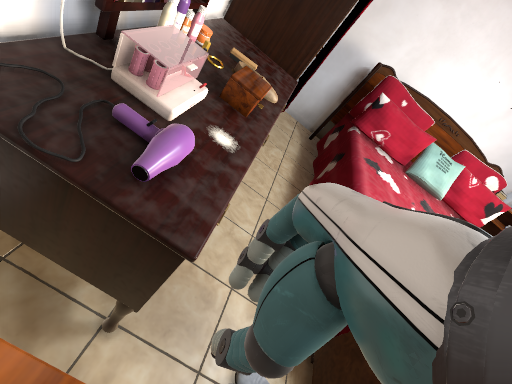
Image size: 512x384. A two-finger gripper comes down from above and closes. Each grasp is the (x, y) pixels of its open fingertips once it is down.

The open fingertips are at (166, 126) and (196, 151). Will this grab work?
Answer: No

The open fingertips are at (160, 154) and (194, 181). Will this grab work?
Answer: No

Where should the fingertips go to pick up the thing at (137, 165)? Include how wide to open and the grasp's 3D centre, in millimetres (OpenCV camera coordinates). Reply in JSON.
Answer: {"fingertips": [[147, 138], [182, 164]], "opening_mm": 88, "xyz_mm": [-192, -85, 564]}

